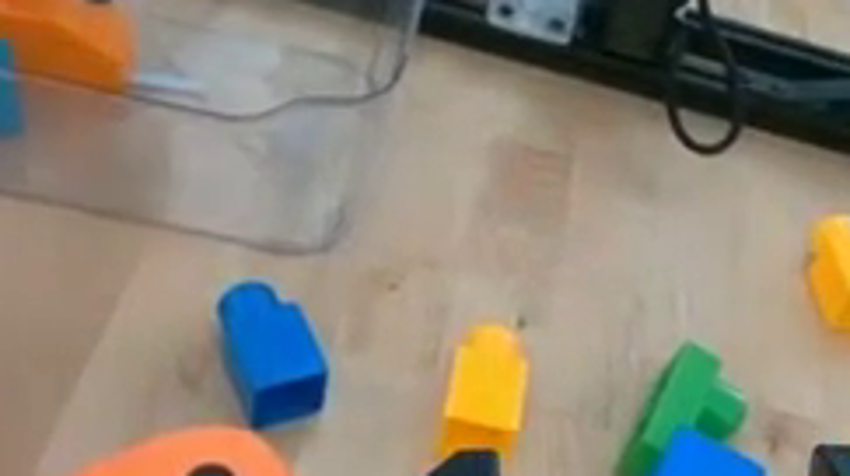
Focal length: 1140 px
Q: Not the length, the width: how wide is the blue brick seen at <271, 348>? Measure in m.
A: Somewhere near 0.038 meters.
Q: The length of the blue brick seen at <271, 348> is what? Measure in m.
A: My estimate is 0.059 meters.
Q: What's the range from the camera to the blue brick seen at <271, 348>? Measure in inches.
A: Its depth is about 18.0 inches.
